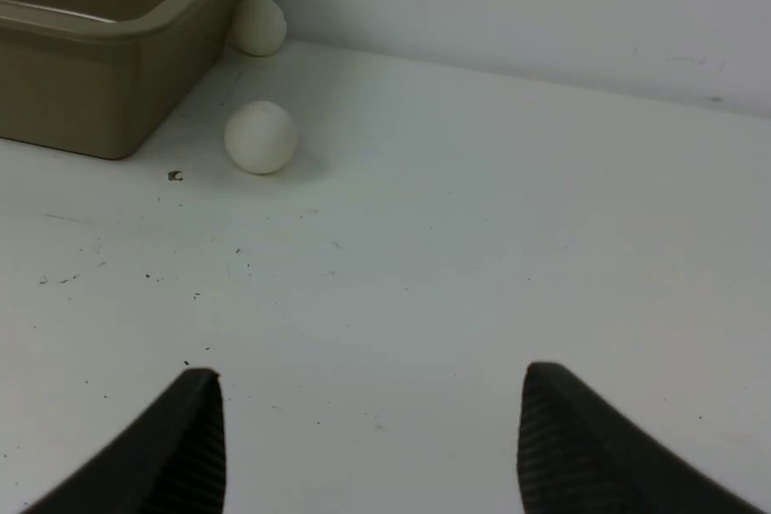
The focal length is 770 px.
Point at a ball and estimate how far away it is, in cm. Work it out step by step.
Position in the image: (259, 130)
Endpoints: (244, 105), (276, 170)
Size in pixels = sqrt((276 - 244)^2 + (170 - 105)^2) = 72 px
True size ≈ 3.9 cm
Distance from the camera = focal length * true size / size in pixels = 770 * 3.9 / 72 = 41.7 cm
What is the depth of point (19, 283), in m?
0.342
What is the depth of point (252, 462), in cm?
28.1
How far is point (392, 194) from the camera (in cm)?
43.0
